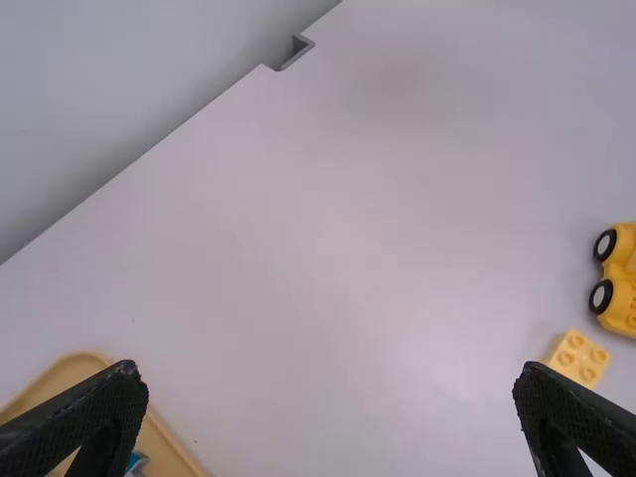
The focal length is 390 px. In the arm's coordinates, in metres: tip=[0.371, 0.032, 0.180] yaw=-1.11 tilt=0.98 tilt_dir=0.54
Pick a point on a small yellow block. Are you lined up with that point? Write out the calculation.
Small yellow block: pixel (577, 358)
Spot straight below the gripper: (365, 434)
Error right in the picture ≈ 0.157 m
Error up in the picture ≈ 0.046 m
Picture right, in the arm's axes = (cos(yaw), sin(yaw)) = (cos(-1.11), sin(-1.11)) = (0.445, -0.896)
Picture up, in the arm's axes = (-sin(yaw), cos(yaw)) = (0.896, 0.445)
Move = error right × picture right + error up × picture up = 0.157 × (0.445, -0.896) + 0.046 × (0.896, 0.445) = (0.111, -0.120) m
New position = tip + move = (0.371, 0.032) + (0.111, -0.120) = (0.482, -0.088) m
Distance to move = √(0.111² + (-0.120)²) = 0.163 m
Lined up (within 0.02 m)? 0.163 ≥ 0.02, so no
